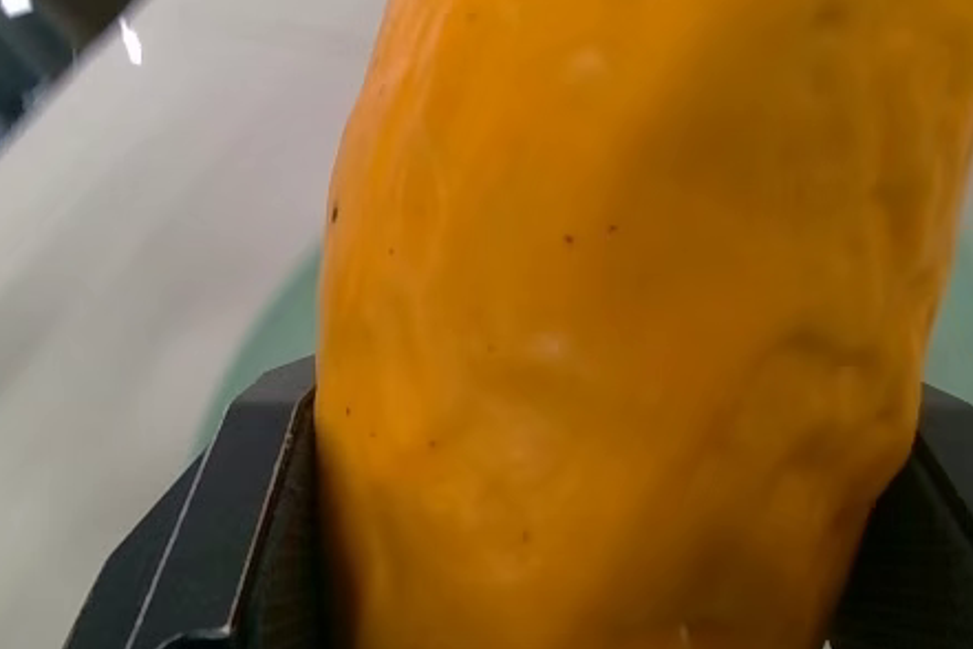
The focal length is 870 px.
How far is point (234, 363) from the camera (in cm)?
29.1
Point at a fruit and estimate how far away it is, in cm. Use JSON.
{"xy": [665, 307], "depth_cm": 5.7}
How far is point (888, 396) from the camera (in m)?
0.064
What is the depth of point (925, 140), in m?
0.063
